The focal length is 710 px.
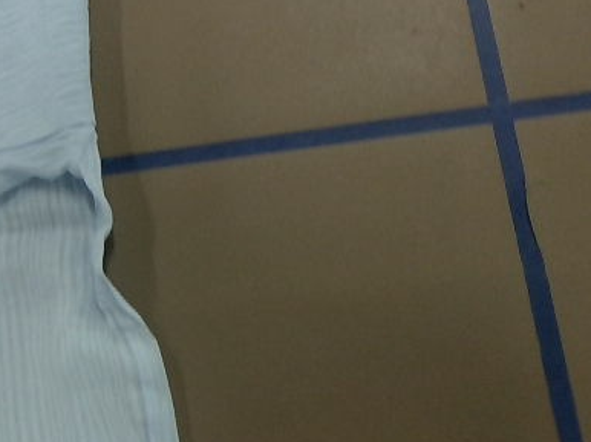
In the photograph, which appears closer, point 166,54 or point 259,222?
point 259,222

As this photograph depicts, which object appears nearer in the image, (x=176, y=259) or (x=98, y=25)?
(x=176, y=259)

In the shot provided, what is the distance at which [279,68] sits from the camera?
0.368 m

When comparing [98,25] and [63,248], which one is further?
[98,25]

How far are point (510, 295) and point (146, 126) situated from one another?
7.76 inches

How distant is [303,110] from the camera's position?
36.1 centimetres

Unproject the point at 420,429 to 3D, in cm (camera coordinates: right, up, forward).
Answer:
(5.4, -9.1, 32.2)

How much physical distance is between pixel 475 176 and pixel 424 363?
9.2 centimetres

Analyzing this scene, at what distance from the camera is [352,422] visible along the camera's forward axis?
325 millimetres

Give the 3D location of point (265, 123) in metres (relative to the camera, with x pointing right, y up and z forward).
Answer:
(-0.015, 0.050, 0.361)

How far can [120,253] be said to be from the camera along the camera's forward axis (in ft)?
1.149

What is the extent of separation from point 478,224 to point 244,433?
14.6cm

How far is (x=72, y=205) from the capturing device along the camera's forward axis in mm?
352

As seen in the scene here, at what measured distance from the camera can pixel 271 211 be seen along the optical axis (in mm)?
350

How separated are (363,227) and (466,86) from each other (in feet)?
0.291

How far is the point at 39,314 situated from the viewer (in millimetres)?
341

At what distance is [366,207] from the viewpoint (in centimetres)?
34.7

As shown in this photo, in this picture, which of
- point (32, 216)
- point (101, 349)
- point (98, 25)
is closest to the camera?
point (101, 349)

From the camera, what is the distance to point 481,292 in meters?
0.334

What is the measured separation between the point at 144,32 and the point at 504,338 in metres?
0.240

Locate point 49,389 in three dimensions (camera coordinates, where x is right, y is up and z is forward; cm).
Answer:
(-11.7, -8.0, 33.3)

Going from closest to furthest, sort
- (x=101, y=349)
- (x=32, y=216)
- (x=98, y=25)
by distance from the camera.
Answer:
1. (x=101, y=349)
2. (x=32, y=216)
3. (x=98, y=25)
